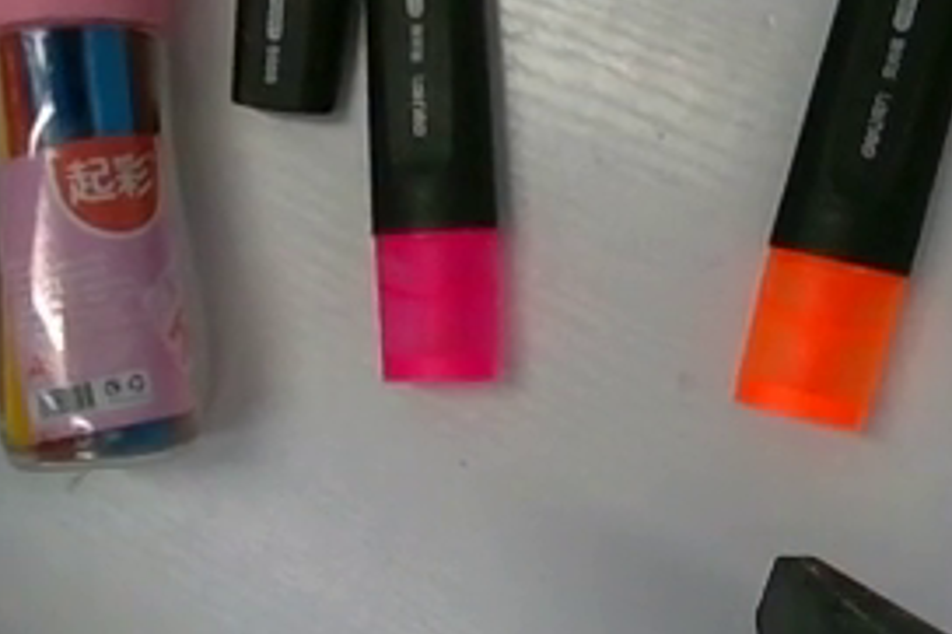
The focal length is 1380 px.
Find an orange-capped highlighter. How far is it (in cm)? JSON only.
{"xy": [880, 117], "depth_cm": 25.8}
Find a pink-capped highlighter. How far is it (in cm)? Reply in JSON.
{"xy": [435, 204], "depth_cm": 28.7}
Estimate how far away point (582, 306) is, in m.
0.29
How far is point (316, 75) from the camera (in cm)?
29.7
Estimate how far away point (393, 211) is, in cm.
29.1
